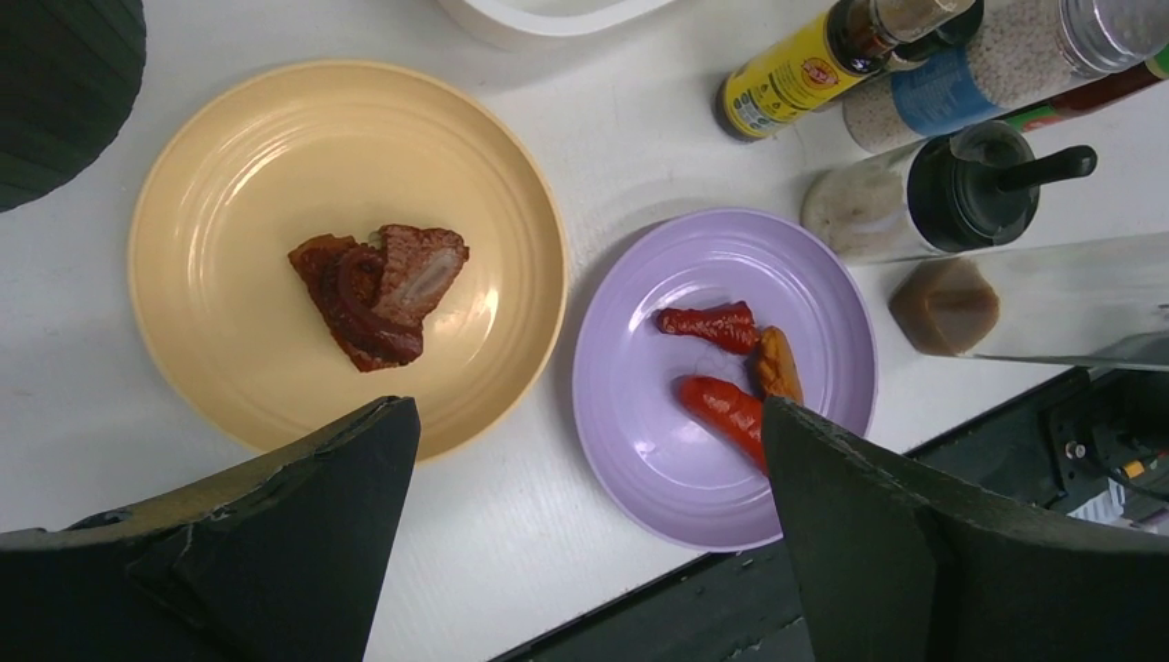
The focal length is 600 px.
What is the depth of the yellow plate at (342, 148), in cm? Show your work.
Actual span ≈ 19.9 cm
Opposite edges: (128, 247), (565, 269)
Span in pixels = √((565 − 128)² + (269 − 247)²) = 438 px
Depth = focal length × actual span ÷ span in pixels = 600 × 19.9 ÷ 438 = 27.3 cm
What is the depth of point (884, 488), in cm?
8.7
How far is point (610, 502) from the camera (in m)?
0.356
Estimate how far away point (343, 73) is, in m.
0.286
